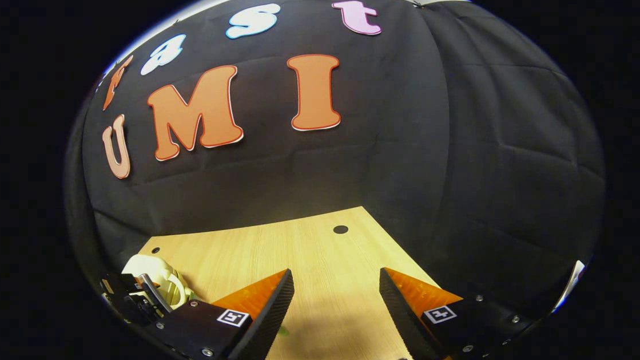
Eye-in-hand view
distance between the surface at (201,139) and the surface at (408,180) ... 0.81m
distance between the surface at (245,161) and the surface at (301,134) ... 0.21m
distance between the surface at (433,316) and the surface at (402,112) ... 0.73m
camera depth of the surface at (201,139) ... 0.50m
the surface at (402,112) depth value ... 0.62m
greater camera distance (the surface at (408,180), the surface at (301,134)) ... The surface at (408,180)
